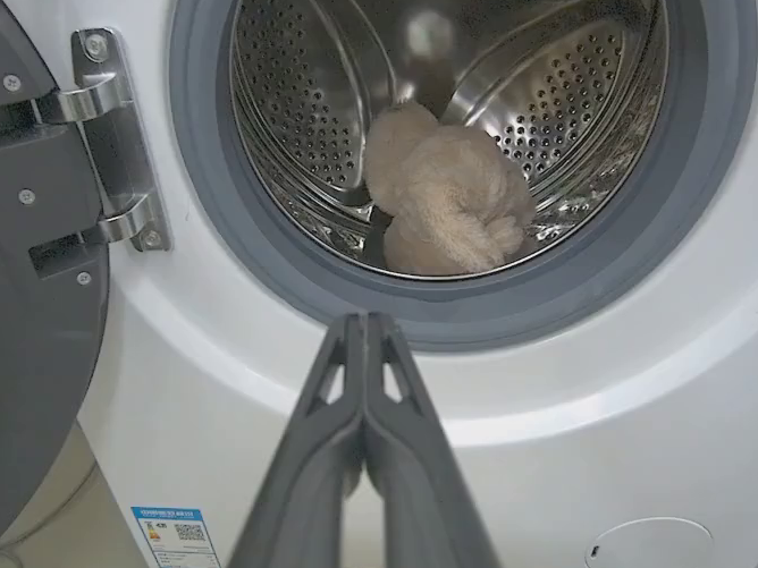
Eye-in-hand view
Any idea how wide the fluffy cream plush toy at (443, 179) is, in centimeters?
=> 13.5 centimeters
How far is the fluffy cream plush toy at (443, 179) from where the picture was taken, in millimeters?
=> 471 millimeters
